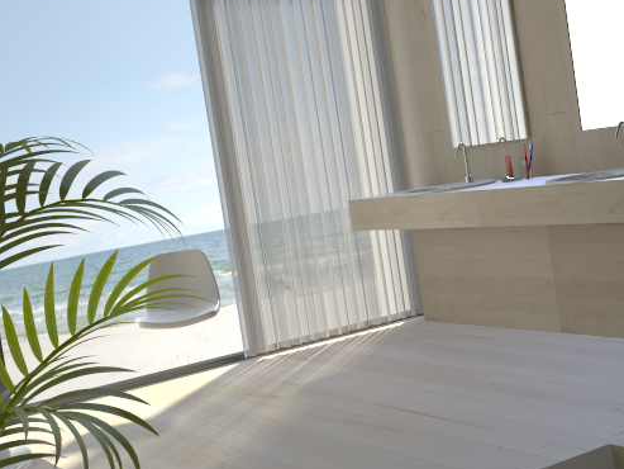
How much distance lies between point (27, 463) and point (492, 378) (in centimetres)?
191

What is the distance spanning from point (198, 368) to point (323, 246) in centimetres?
96

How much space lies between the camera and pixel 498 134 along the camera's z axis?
19.2 ft

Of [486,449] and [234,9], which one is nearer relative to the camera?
[486,449]

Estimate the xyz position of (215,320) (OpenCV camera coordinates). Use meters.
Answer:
(-1.38, 1.24, 16.49)

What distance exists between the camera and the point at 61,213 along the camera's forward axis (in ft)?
52.2

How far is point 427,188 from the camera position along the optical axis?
6.08 metres

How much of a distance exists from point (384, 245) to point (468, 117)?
95 cm

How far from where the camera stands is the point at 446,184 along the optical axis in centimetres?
611

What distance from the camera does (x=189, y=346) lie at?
1642 centimetres

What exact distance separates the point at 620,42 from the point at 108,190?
1185 cm

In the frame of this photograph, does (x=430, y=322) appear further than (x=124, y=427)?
Yes

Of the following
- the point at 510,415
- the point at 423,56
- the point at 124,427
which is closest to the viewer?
the point at 510,415

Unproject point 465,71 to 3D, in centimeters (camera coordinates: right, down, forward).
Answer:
(83, -88, 601)

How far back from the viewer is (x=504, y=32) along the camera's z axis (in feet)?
18.6

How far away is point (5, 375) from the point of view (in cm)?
191

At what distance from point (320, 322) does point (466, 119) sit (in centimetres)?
139

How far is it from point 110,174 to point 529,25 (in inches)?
149

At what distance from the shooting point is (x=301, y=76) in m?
6.24

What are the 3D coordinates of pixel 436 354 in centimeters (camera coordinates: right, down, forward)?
(61, 59, 547)

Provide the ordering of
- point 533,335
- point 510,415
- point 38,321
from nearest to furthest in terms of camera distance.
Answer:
point 510,415, point 533,335, point 38,321

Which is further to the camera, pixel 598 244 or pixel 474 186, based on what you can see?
pixel 474 186

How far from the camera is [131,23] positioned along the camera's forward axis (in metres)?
16.1
